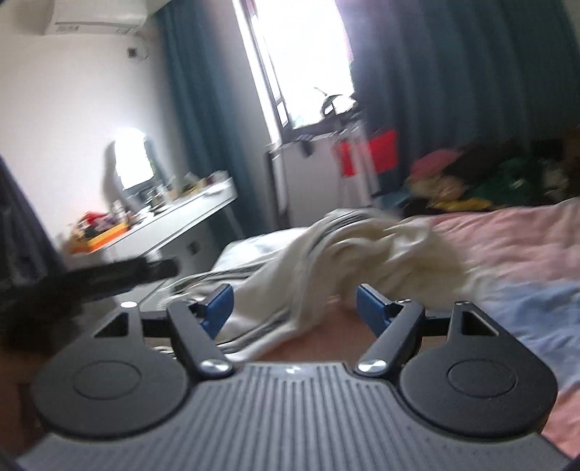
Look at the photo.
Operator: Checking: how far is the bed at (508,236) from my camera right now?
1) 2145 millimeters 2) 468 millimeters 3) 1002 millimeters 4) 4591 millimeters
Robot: 2
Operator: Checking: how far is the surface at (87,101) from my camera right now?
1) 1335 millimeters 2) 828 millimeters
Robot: 1
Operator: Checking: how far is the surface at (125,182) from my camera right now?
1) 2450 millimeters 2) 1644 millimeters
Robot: 2
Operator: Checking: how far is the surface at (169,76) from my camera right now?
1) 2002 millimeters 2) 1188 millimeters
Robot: 1
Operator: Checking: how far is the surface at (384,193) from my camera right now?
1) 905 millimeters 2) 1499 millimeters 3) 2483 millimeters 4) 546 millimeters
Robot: 2
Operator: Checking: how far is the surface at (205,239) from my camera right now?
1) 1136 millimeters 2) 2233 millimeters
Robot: 2
